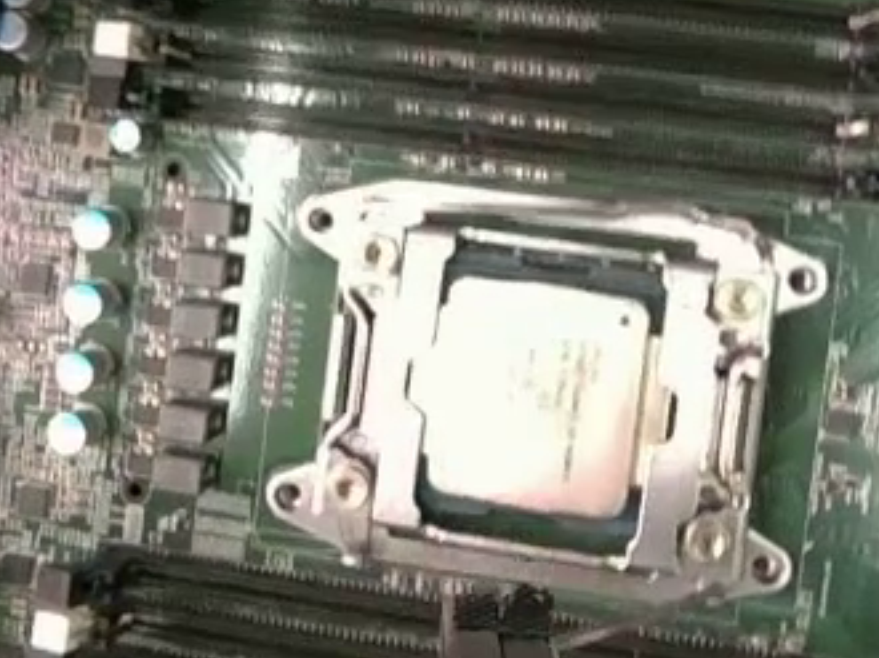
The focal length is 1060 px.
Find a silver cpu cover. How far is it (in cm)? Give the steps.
Location: (547, 371)
Edges: (333, 363), (761, 418)
Apparent size = sqrt((761 - 333)**2 + (418 - 363)**2) = 432 px
Actual size ~ 8.2 cm
Depth = focal length * actual size / apparent size = 1060 * 8.2 / 432 = 20.1 cm
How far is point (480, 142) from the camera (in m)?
0.209
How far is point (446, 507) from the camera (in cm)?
20.6
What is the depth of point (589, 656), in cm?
20.1
